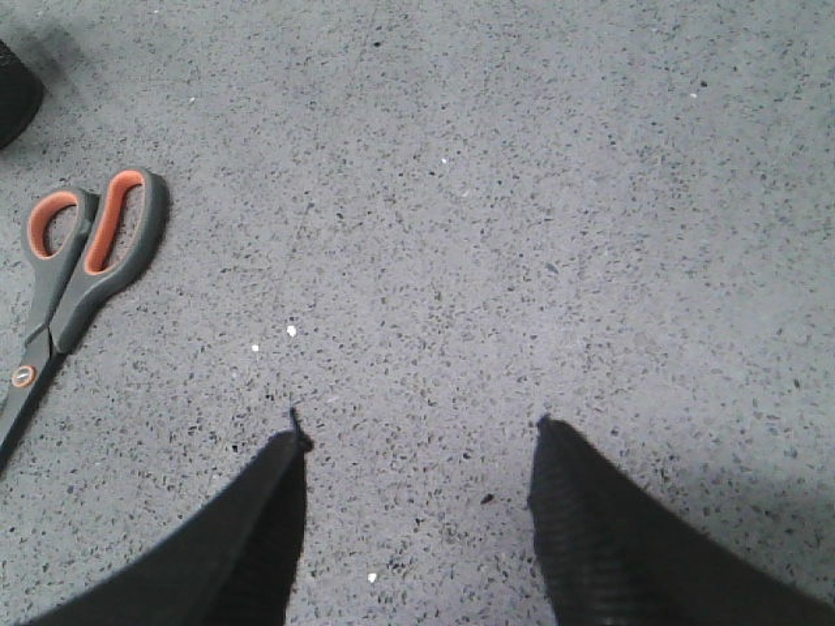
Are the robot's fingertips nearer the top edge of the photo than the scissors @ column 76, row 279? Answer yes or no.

No.

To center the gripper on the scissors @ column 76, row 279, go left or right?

Left.

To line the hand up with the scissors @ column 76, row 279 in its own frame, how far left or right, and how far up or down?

Left 16.5 centimeters, down 3.0 centimeters.

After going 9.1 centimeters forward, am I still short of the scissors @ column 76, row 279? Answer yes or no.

Yes.

